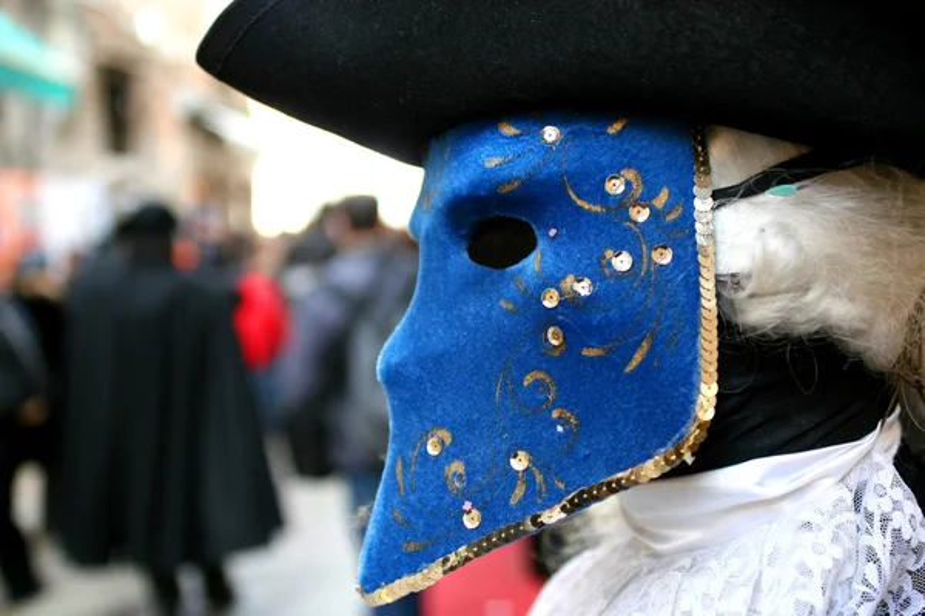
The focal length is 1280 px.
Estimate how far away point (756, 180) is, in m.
0.566
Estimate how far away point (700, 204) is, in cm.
56.1
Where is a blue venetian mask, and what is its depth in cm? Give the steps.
Pixel: (544, 334)
Endpoints: (396, 598), (642, 122)
Size in pixels = √((642 - 396)² + (598 - 122)²) = 536 px
Actual size ≈ 24.2 cm
Distance = focal length × actual size / size in pixels = 1280 × 24.2 / 536 = 57.8 cm
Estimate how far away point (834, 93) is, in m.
0.536
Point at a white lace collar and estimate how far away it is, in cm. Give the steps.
Pixel: (740, 493)
Endpoints: (632, 530), (898, 441)
Size in pixels = √((898 - 632)² + (530 - 441)²) = 280 px
Actual size ≈ 12.8 cm
Distance = focal length × actual size / size in pixels = 1280 × 12.8 / 280 = 58.5 cm
